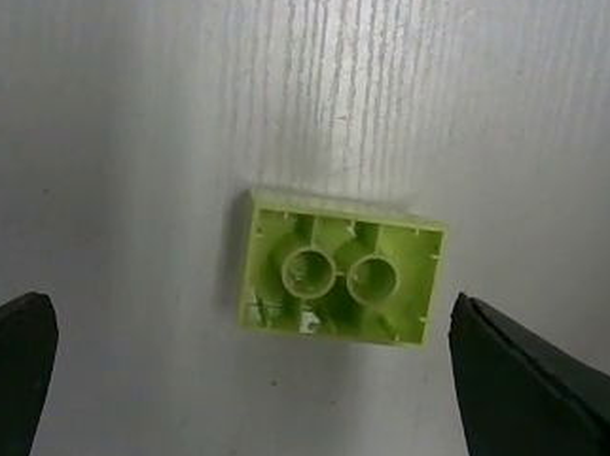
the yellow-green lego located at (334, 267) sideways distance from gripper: Right 0.02 m.
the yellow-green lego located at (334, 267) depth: 0.18 m.
